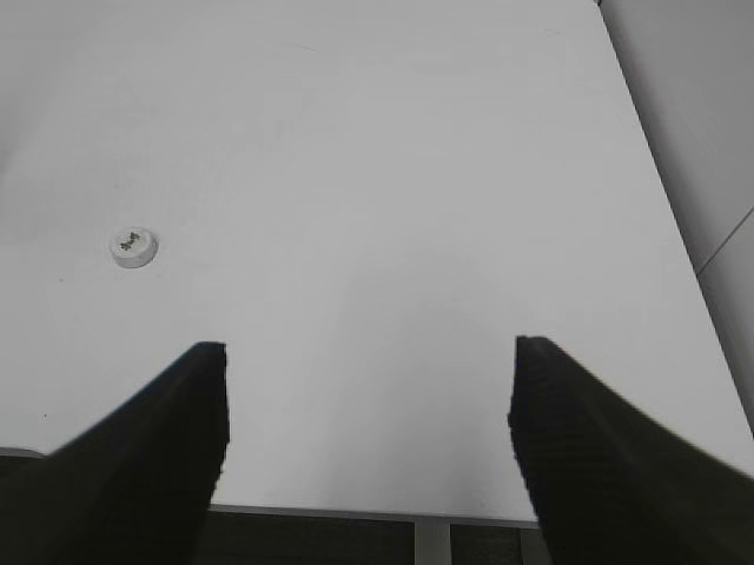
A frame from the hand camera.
The left/right displacement of the cap near 136,246 relative to the tool tip is 6.6 in left.
Counting only the direction the gripper points, the cap near 136,246 is ahead of the jaw tips by 11.5 in.
